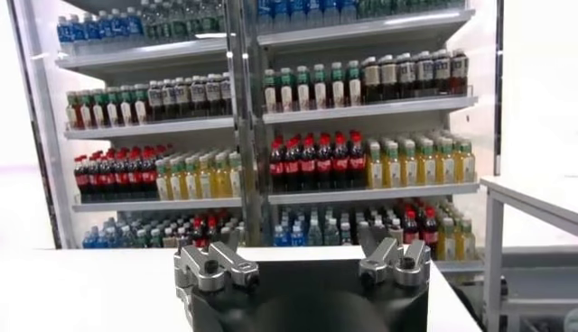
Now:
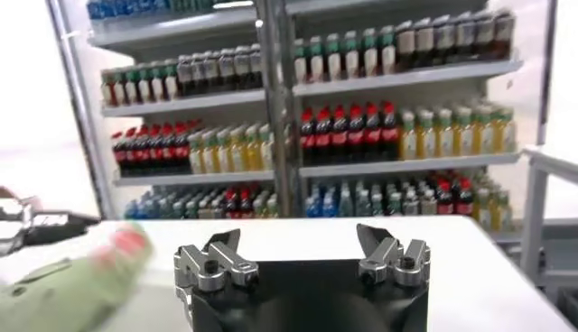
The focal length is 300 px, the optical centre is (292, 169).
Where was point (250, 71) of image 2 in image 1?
[221, 98]
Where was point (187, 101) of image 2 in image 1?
[156, 126]
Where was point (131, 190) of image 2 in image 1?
[92, 217]
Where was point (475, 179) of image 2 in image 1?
[440, 208]
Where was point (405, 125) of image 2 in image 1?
[371, 155]
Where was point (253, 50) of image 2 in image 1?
[224, 77]
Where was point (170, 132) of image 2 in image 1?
[137, 156]
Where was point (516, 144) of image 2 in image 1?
[475, 175]
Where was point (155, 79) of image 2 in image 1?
[124, 103]
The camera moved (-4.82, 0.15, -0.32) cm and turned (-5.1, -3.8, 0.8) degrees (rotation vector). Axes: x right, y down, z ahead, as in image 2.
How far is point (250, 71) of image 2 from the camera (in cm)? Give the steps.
In image 1: (221, 98)
Lens distortion: small
With the camera's turn undone = (221, 98) rotated by (5.1, 3.8, -0.8) degrees = (239, 71)
Shift in x = 239 - 250 = -11 px
Pixels from centre = 239 - 292 = -53 px
Depth = (focal length * move right - pixels from centre * move ahead) / shift = (300 * (-4.82) - (-53) * (-0.32)) / (-11) = (-1446 - 16.96) / (-11) = -1462.96 / (-11) = 133.0 cm
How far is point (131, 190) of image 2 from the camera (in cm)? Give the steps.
In image 1: (92, 217)
Lens distortion: small
With the camera's turn undone = (92, 217) rotated by (5.1, 3.8, -0.8) degrees = (122, 191)
Shift in x = 122 - 131 = -9 px, too small to triangulate
Estimated depth ≈ 214.2 cm
